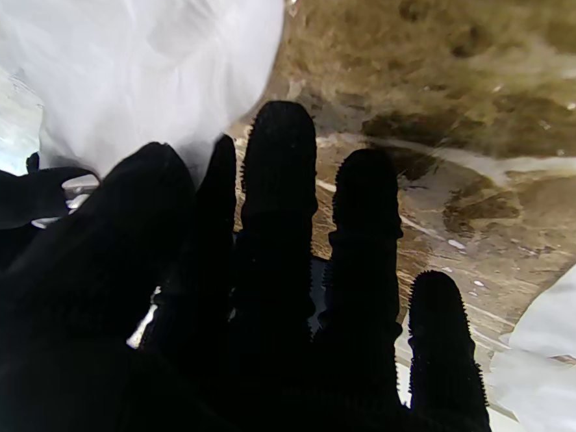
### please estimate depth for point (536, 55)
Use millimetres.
66 millimetres

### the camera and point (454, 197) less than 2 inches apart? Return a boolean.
false

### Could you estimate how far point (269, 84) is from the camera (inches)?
4.1 inches

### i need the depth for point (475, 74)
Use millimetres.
74 millimetres

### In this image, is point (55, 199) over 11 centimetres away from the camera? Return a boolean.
true

